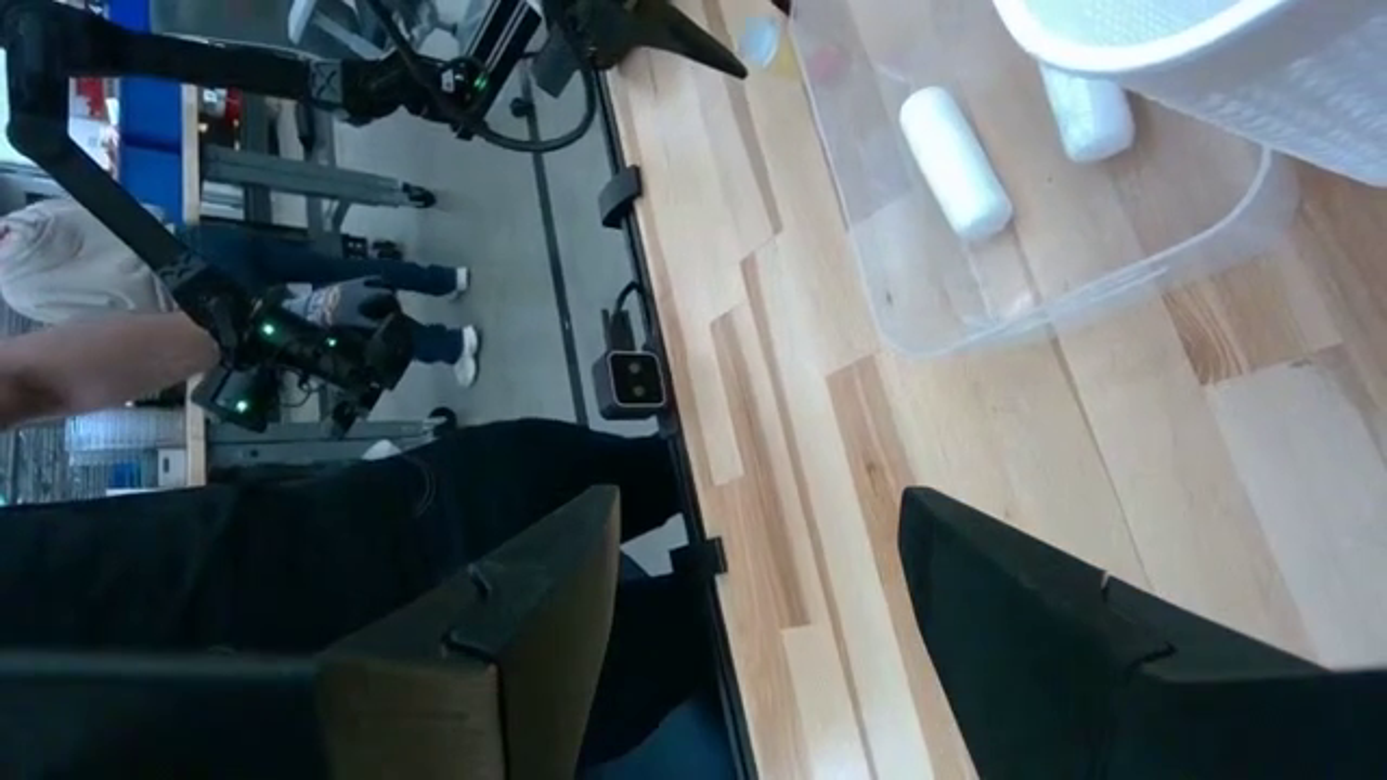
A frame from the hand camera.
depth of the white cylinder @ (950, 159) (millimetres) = 329
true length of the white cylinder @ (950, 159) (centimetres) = 8
